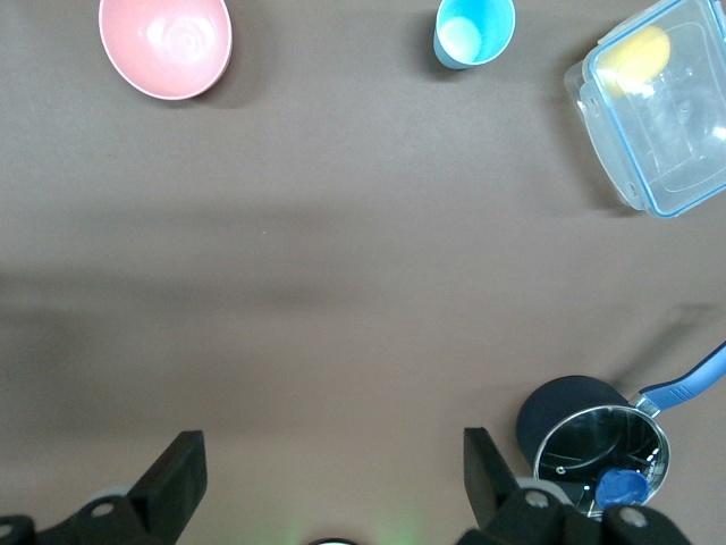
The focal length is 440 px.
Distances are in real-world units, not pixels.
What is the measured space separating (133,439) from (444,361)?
0.467 meters

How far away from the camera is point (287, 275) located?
576mm

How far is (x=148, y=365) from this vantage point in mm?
608

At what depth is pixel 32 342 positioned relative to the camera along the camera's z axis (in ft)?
1.967

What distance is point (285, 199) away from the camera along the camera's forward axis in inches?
21.72

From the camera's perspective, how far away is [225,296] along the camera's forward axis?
58.3 centimetres

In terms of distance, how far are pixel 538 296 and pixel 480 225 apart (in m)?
0.127

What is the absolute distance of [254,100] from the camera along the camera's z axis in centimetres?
52.2

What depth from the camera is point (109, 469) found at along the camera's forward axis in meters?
0.651

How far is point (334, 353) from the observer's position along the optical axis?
0.604 metres

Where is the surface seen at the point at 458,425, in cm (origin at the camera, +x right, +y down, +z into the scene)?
(13.4, 21.8, 63.3)

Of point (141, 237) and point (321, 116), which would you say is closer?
point (321, 116)

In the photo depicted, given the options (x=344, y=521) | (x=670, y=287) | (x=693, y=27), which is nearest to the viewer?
(x=693, y=27)

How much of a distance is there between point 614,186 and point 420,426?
41.3cm

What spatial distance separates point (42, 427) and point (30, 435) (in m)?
0.024

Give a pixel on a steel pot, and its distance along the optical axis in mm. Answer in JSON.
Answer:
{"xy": [601, 455], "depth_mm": 620}

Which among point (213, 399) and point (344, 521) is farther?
point (344, 521)

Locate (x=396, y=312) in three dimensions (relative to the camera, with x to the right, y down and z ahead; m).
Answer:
(0.041, 0.052, 0.590)
